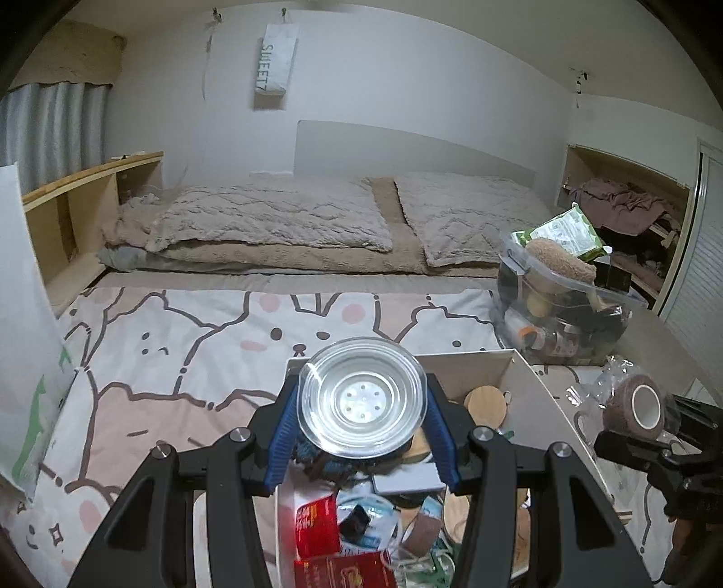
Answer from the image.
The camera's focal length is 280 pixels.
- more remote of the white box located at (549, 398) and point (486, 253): Point (486, 253).
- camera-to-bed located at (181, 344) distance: 42.1 cm.
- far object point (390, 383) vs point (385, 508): Point (385, 508).
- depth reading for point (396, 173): 102.6 cm.
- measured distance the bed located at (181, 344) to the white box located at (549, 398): 57.4 cm.
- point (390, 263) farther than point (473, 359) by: 41.2 cm.
